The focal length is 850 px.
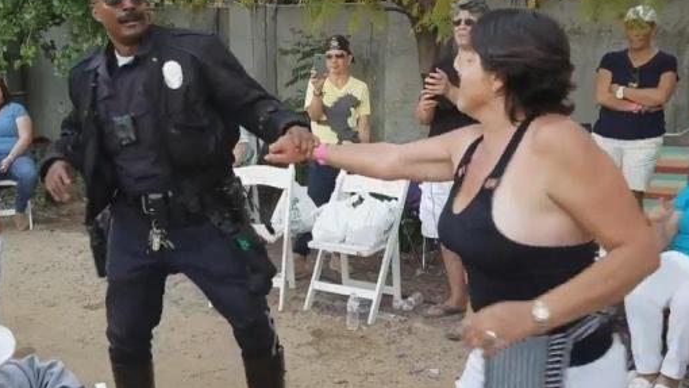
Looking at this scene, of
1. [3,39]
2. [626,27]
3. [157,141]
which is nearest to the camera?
[157,141]

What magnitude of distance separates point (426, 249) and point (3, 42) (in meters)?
4.76

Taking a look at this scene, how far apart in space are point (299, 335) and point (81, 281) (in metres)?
2.02

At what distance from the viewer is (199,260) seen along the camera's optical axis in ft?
10.5

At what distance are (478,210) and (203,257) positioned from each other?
1430 mm

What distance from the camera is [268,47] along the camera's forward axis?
897 cm

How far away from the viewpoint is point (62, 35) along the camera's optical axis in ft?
32.3

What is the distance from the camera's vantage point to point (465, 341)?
1978 mm

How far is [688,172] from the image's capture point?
588cm

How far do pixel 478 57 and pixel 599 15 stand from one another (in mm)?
1392

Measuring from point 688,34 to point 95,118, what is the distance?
5.04 m

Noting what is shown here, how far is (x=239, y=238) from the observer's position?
3227 mm

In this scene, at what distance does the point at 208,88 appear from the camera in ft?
10.5

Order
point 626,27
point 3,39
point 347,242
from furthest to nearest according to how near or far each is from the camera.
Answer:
point 3,39, point 347,242, point 626,27

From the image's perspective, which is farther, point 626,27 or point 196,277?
point 626,27

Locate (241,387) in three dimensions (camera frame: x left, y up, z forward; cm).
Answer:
(54, -101, 442)

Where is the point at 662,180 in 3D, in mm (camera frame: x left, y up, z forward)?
(-2174, 92, 5890)

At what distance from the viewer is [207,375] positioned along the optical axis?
4.58 meters

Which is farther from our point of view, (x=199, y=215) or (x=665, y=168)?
(x=665, y=168)

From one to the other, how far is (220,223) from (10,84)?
8.44 meters

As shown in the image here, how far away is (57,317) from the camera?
5.50 meters

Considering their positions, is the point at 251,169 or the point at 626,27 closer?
the point at 626,27

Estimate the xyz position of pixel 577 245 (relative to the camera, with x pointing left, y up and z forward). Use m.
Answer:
(-0.55, -0.12, 2.03)
